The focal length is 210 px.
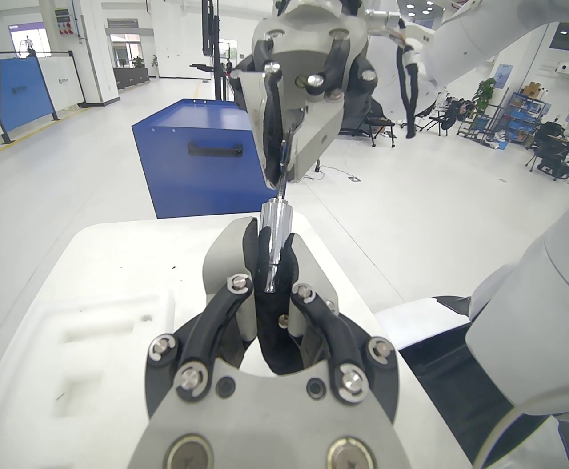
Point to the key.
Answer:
(283, 179)

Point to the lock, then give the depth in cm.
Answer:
(276, 231), 11.2 cm

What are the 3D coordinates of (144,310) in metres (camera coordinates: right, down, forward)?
(-0.197, 0.112, 0.323)

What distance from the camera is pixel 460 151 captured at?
4.224 m

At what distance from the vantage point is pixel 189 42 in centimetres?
534.4

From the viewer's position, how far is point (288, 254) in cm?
10.9

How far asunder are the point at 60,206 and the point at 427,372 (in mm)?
2452

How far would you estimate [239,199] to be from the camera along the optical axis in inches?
25.63

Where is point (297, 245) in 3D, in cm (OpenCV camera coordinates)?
(1.3, 0.4, 11.1)

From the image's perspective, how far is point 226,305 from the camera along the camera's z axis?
3.23 inches

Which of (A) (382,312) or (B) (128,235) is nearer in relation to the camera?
(B) (128,235)

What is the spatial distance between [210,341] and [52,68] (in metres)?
6.163

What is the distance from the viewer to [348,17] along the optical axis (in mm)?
123

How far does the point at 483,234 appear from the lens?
6.150 feet

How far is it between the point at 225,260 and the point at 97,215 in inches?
77.00

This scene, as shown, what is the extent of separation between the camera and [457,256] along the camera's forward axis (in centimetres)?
159.6

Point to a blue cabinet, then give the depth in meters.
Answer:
(201,169), 0.585 meters

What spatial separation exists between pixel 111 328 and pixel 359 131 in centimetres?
492.8

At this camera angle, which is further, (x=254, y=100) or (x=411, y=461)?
(x=411, y=461)

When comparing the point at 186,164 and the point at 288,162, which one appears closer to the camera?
the point at 288,162
